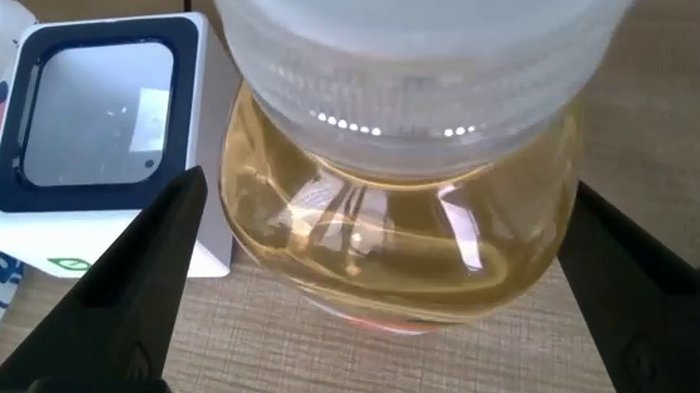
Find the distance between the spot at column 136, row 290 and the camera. 7.5 centimetres
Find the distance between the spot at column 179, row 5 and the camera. 26.9 centimetres
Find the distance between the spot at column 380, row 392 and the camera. 18.2 centimetres
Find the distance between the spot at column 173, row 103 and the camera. 17.8 centimetres
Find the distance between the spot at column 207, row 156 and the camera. 18.3 centimetres
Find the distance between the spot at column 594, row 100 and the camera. 23.3 centimetres
